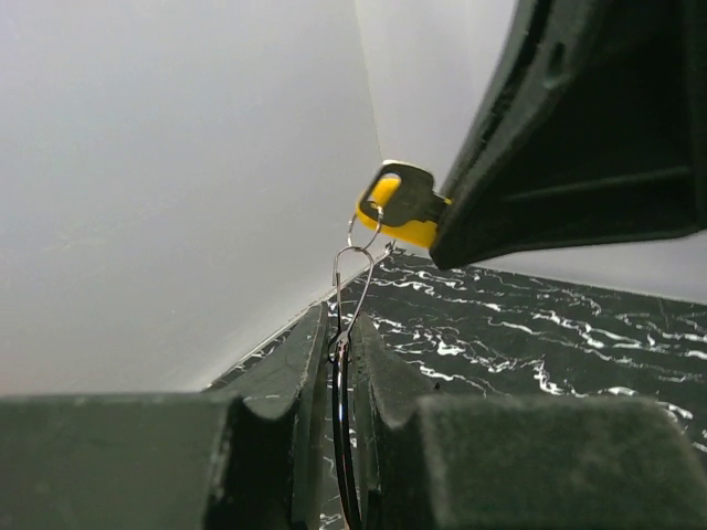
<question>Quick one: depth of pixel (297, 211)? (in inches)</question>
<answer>32.1 inches</answer>
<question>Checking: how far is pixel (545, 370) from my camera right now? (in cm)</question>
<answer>55.2 centimeters</answer>
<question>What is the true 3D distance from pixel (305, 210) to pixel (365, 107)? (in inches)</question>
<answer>9.8 inches</answer>
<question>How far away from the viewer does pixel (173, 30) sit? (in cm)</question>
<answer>60.1 centimeters</answer>
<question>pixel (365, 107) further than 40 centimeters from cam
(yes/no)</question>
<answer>yes</answer>
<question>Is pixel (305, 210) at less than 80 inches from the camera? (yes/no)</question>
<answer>yes</answer>
